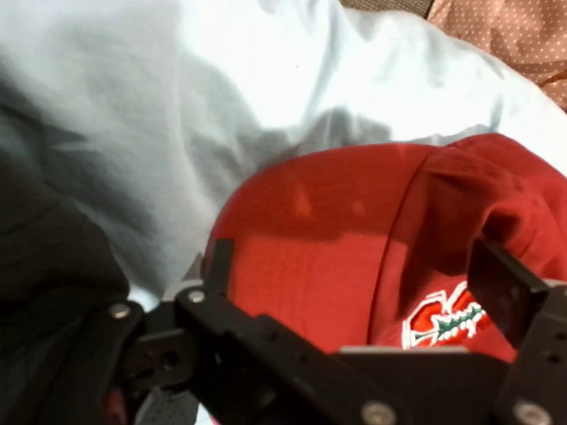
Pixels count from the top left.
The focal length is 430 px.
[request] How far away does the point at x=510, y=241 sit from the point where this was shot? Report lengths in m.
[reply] Approximately 0.172 m
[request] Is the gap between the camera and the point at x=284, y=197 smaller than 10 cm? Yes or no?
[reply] No
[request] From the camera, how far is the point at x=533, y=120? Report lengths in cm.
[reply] Approximately 25.3 cm
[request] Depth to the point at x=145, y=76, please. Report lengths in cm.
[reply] Approximately 13.6 cm
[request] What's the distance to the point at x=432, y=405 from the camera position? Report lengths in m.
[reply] Approximately 0.082 m
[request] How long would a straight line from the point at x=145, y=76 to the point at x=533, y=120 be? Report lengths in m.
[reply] Approximately 0.221 m
